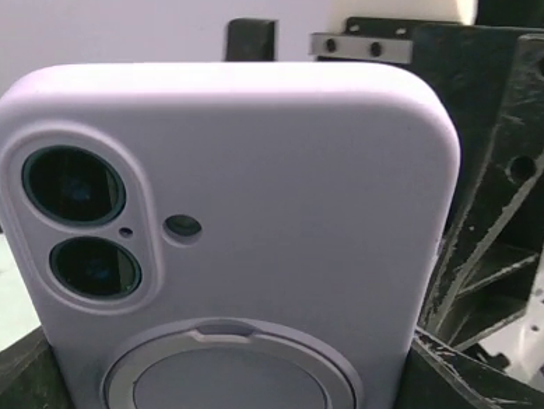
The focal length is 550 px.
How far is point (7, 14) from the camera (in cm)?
78.0
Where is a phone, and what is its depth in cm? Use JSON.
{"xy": [223, 227], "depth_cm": 9.4}
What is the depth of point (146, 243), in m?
0.096
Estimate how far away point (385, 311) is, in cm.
10.5
